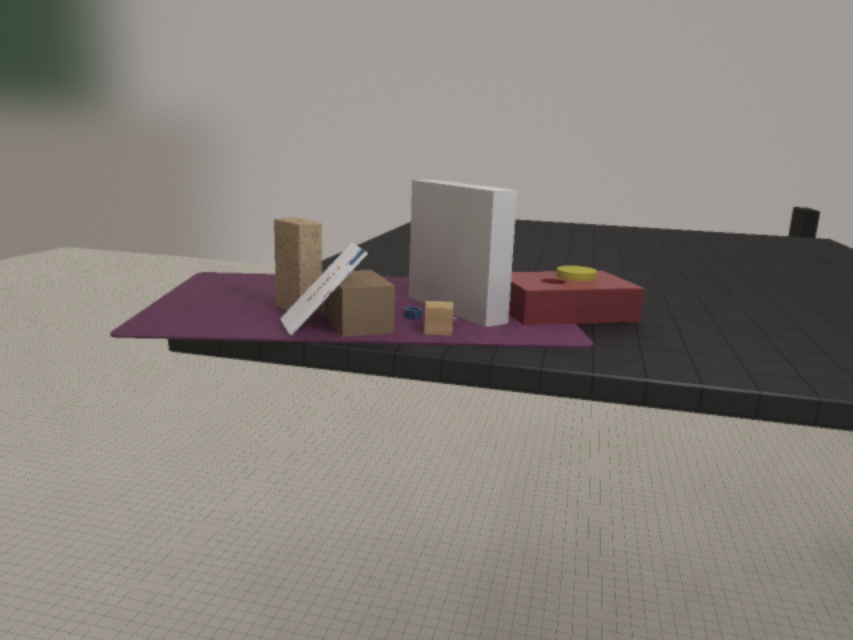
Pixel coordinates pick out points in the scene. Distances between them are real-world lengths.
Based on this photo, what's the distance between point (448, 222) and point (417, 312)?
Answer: 11.2 centimetres
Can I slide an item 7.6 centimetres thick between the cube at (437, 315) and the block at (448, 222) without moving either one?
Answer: no
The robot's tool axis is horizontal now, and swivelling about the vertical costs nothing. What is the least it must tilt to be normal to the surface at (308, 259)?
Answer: 0°
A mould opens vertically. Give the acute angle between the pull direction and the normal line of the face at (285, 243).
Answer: 90°
